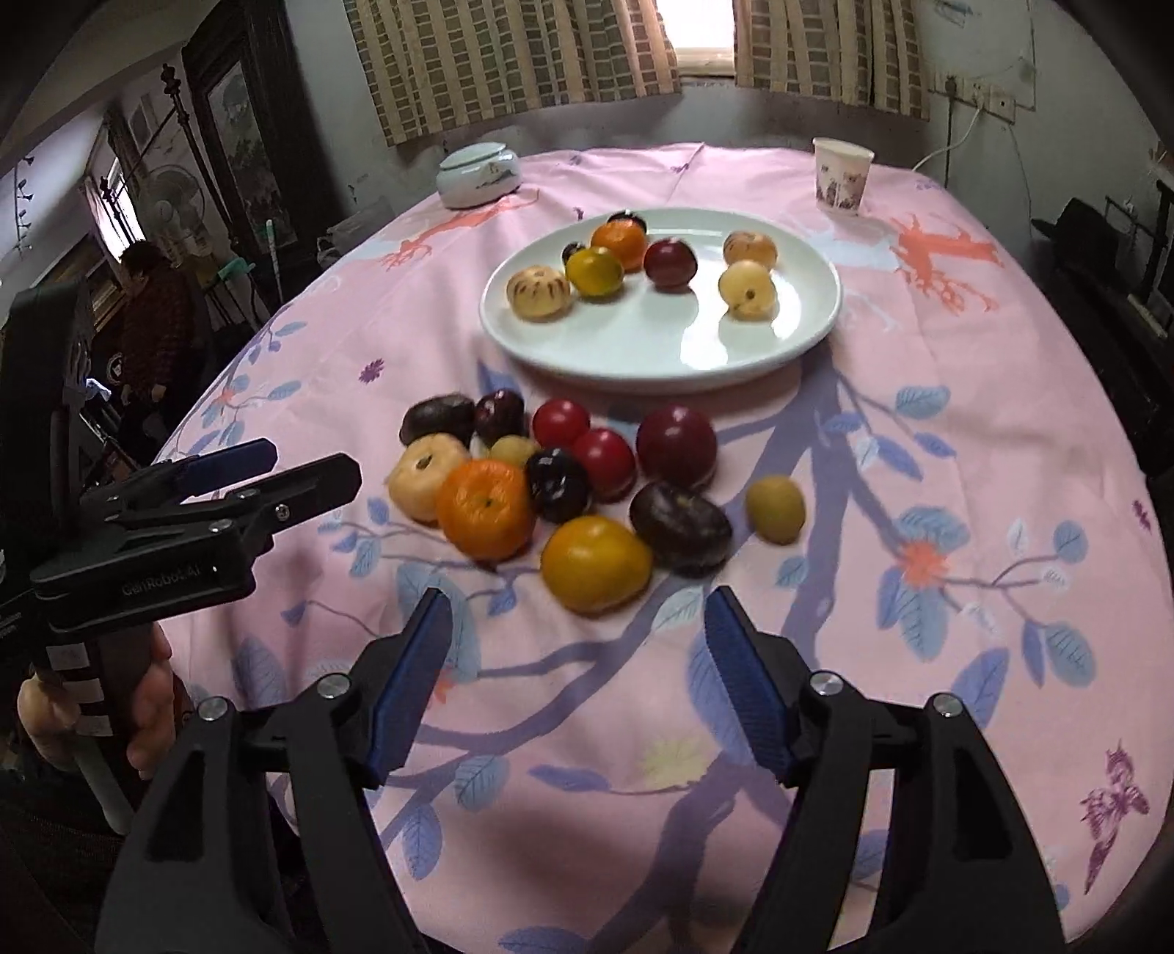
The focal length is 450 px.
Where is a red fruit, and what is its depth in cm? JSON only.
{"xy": [674, 439], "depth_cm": 19.5}
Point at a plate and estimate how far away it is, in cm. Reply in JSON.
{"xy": [646, 339], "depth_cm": 28.2}
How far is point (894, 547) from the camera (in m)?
0.17
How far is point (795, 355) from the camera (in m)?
0.21
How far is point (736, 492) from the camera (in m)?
0.21
